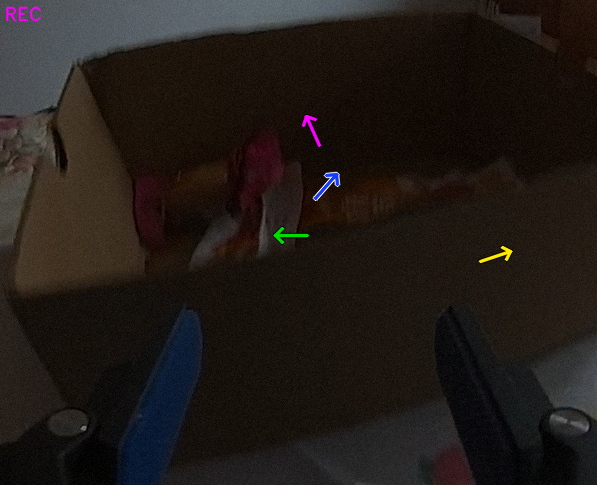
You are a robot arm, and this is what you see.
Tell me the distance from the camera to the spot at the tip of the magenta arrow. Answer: ~39.6 centimeters.
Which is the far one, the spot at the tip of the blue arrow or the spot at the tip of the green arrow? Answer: The spot at the tip of the blue arrow.
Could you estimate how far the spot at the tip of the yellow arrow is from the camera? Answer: ~19.8 centimeters.
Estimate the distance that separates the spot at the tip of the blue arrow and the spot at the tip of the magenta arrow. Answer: ~5.6 centimeters.
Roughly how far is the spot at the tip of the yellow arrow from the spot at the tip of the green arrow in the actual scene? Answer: ~17.5 centimeters.
